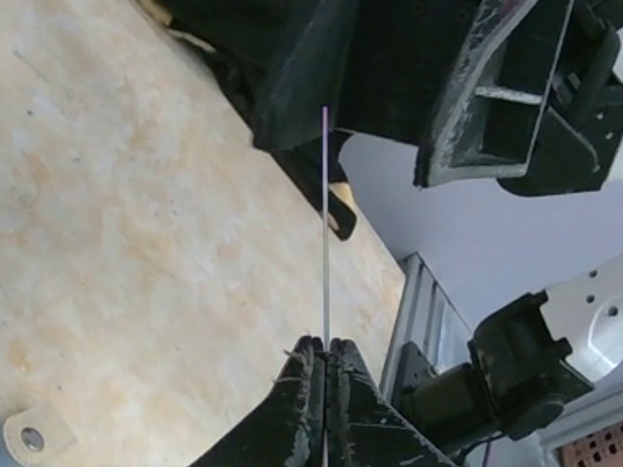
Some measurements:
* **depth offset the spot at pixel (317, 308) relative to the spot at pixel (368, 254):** -17.2 centimeters
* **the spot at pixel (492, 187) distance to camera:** 83.9 centimeters
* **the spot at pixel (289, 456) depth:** 8.5 centimeters
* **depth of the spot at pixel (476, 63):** 18.0 centimeters
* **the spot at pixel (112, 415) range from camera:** 32.3 centimeters
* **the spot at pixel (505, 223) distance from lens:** 85.3 centimeters
